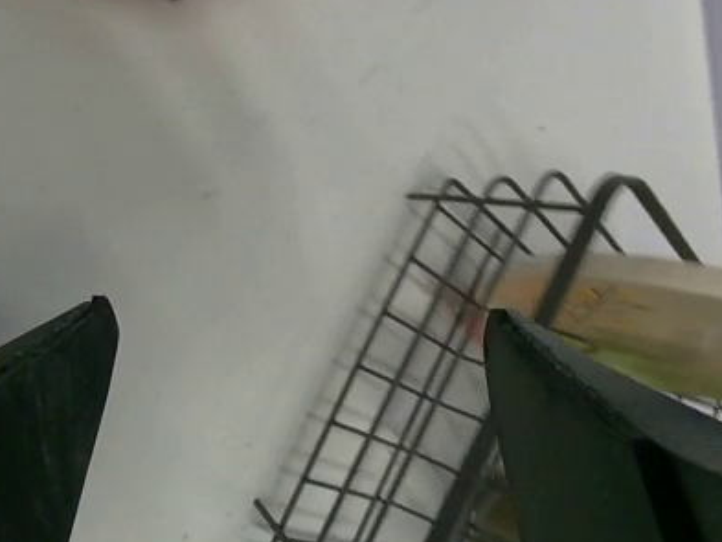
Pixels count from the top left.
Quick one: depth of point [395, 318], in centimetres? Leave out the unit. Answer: 39.2
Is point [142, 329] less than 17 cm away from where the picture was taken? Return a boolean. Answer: False
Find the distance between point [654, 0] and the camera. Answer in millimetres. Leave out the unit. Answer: 513
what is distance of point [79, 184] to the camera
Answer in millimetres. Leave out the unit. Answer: 255
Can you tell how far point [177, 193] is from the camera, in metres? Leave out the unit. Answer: 0.285
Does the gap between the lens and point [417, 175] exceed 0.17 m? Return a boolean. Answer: True
